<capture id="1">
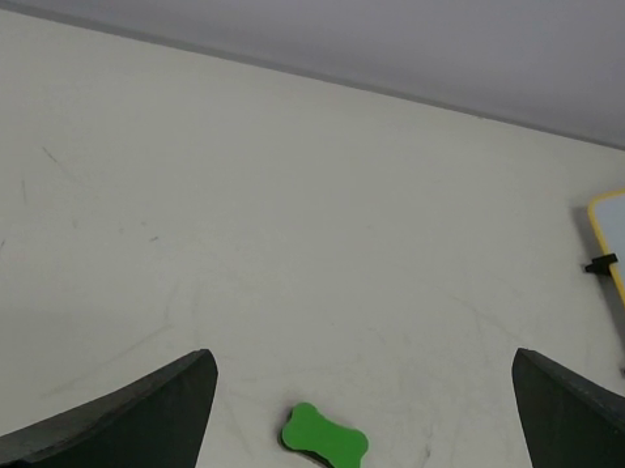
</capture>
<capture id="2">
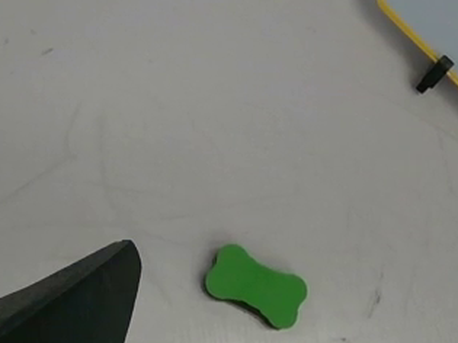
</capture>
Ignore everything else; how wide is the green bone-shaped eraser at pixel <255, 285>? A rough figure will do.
roughly 3cm

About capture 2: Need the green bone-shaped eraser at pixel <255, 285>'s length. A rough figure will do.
roughly 7cm

